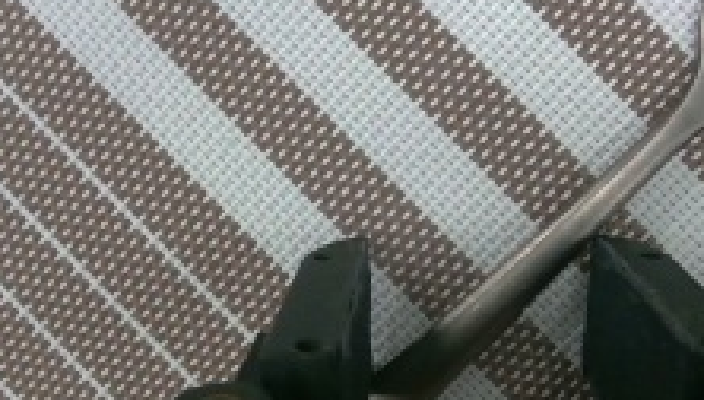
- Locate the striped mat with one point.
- <71, 150>
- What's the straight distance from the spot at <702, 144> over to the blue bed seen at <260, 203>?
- not in frame
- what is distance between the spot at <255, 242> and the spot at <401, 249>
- around 24 millimetres
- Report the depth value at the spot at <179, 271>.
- around 119 millimetres
